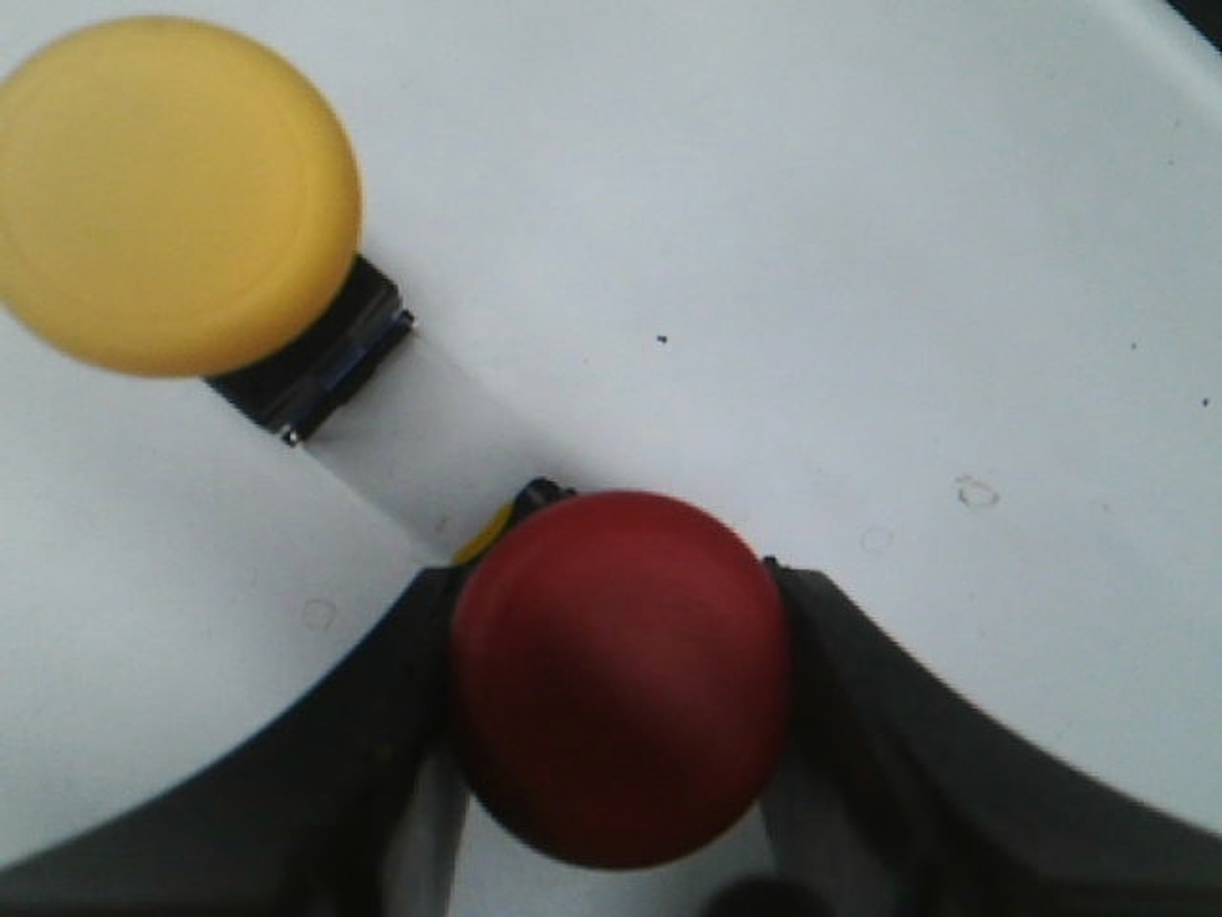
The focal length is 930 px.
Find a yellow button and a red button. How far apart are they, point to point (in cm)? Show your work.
Yellow button: at (180, 186), depth ≈ 9.6 cm
Red button: at (621, 644), depth ≈ 9.9 cm
Offset across the image ≈ 6.5 cm
Depth offset = 9.9 − 9.6 = 0.3 cm
Total distance = √(offset across the image² + depth offset²) = √(6.5² + 0.3²) = 6.5 cm
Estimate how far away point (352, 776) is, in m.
0.07
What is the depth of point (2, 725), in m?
0.15
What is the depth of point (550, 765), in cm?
9.6
